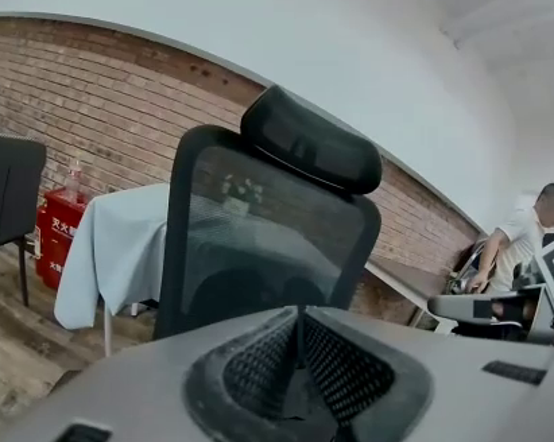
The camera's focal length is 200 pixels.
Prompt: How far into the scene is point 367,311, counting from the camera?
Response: 154.4 centimetres.

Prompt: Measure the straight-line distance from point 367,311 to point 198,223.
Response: Roughly 167.5 centimetres in a straight line.

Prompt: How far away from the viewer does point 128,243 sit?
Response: About 44.8 centimetres.

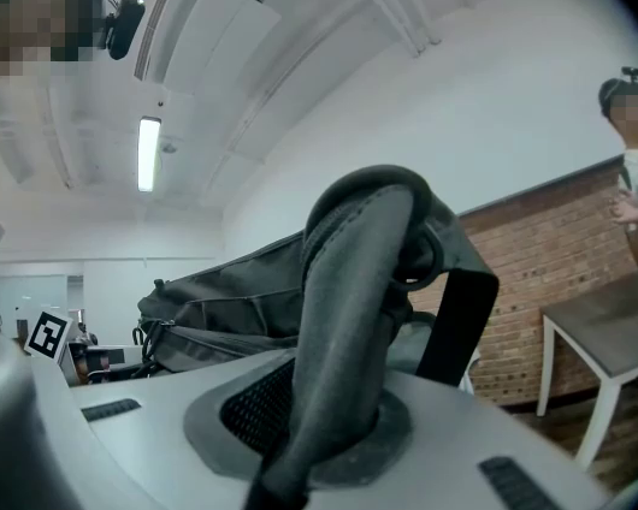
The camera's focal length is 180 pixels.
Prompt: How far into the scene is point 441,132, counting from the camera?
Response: 94.3 centimetres.

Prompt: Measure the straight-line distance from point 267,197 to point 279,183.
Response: Roughly 27.0 centimetres in a straight line.

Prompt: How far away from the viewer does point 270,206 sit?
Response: About 212.4 centimetres.

